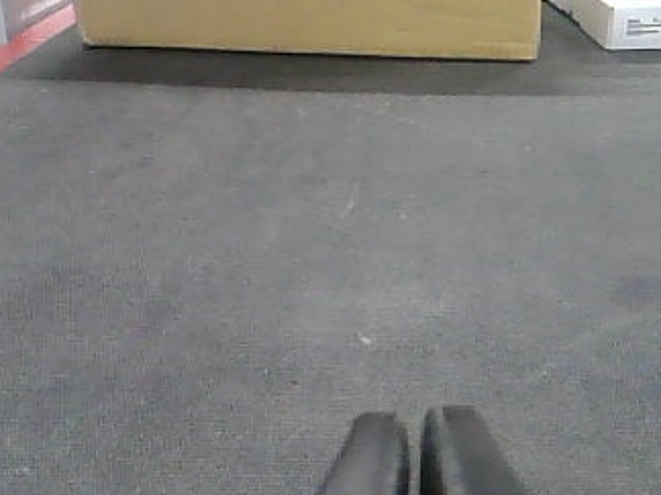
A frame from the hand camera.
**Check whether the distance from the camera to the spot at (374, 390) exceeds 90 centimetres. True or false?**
false

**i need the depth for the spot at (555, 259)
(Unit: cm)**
Roughly 57.1 centimetres from the viewpoint.

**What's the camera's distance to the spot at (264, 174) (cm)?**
Its depth is about 70.8 centimetres.

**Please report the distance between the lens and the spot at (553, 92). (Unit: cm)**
Roughly 87.8 centimetres.

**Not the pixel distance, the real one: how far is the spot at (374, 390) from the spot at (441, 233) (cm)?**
roughly 18.1 centimetres

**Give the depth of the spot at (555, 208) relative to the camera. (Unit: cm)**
It's roughly 64.0 centimetres from the lens.

